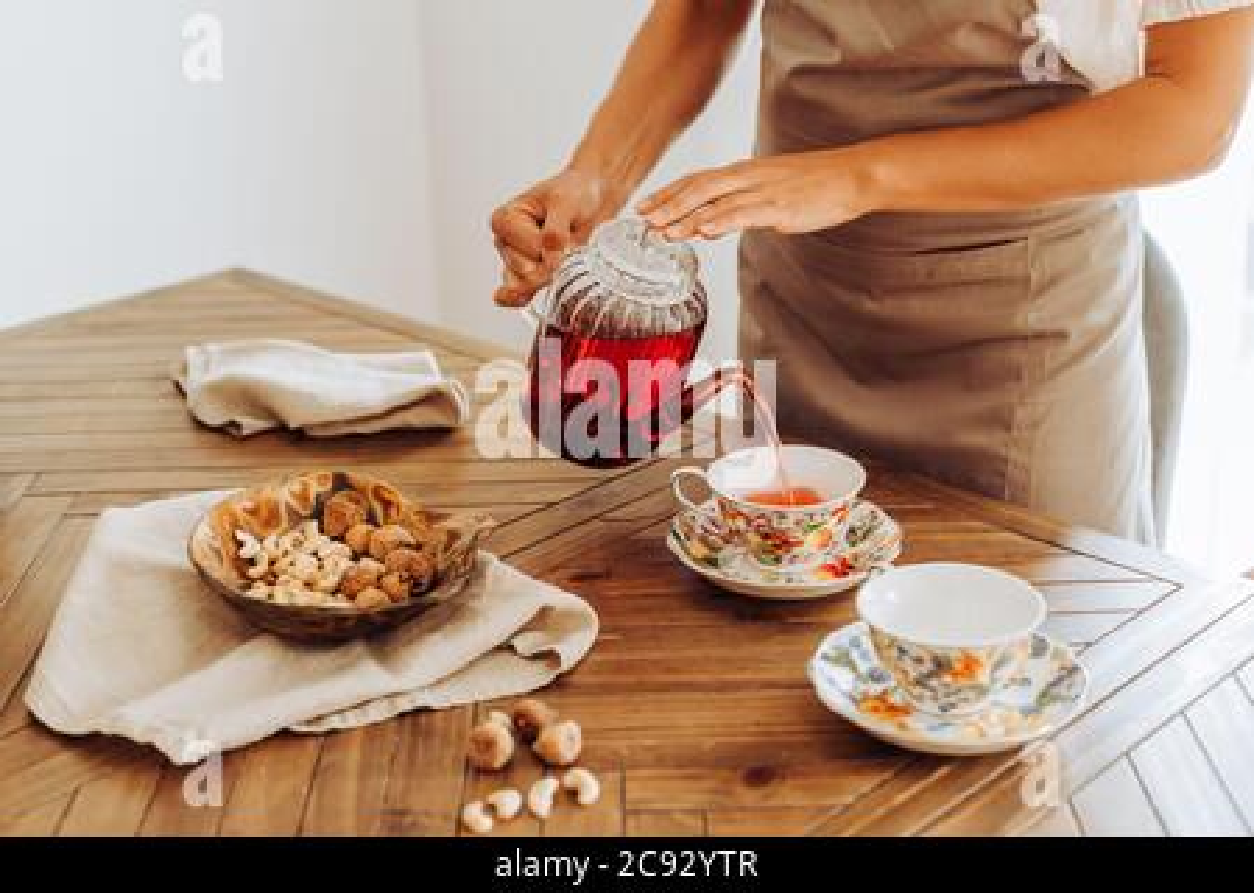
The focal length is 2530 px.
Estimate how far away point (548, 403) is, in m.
1.515
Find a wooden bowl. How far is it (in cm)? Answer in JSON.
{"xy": [303, 509], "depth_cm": 150.2}
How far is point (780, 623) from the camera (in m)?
1.439
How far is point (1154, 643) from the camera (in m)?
1.400
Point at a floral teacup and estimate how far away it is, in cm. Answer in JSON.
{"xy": [950, 632], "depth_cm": 135.7}
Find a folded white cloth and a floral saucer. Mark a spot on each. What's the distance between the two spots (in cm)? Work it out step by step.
Folded white cloth: at (261, 679), depth ≈ 137.6 cm
Floral saucer: at (948, 735), depth ≈ 130.1 cm
Offset in the image plane ≈ 36.4 cm
Depth offset = 137.6 − 130.1 = 7.5 cm
Distance = √(offset in the image plane² + depth offset²) = √(36.4² + 7.5²) = 37.2 cm
